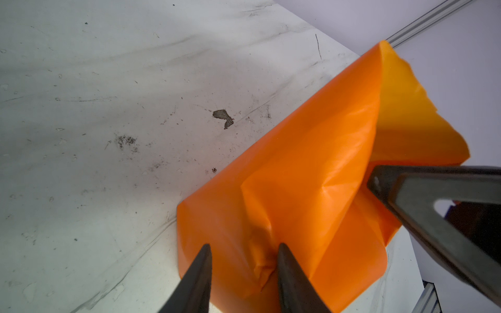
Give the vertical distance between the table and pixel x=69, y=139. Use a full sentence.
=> Measured up from the table, pixel x=69, y=139 is at 0.0 centimetres.
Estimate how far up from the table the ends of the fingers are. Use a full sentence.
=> The tool tip's height over the table is 12.2 centimetres.
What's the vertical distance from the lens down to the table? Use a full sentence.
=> The camera is 21.0 centimetres above the table.
